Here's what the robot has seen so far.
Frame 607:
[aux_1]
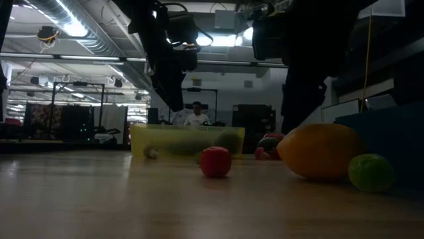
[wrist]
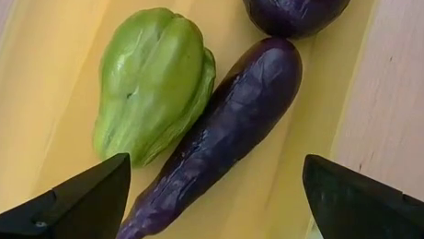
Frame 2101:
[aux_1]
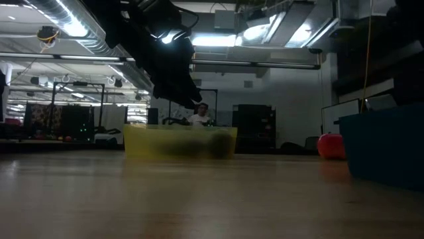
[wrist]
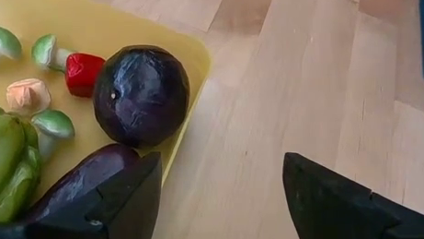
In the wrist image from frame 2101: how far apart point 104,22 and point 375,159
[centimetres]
24.9 centimetres
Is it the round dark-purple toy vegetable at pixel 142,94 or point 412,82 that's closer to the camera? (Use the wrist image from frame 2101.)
the round dark-purple toy vegetable at pixel 142,94
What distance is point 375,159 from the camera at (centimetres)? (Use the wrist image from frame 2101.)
25.8 centimetres
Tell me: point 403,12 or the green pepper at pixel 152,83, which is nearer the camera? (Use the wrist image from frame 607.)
the green pepper at pixel 152,83
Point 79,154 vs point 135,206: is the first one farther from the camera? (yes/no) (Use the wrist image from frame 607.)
yes
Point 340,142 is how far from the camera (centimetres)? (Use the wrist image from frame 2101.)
25.7 centimetres
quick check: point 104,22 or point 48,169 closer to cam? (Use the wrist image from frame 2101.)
point 48,169
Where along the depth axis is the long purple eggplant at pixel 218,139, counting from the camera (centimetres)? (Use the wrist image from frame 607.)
18.2 centimetres
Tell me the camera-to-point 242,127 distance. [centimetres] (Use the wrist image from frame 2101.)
24.4 centimetres
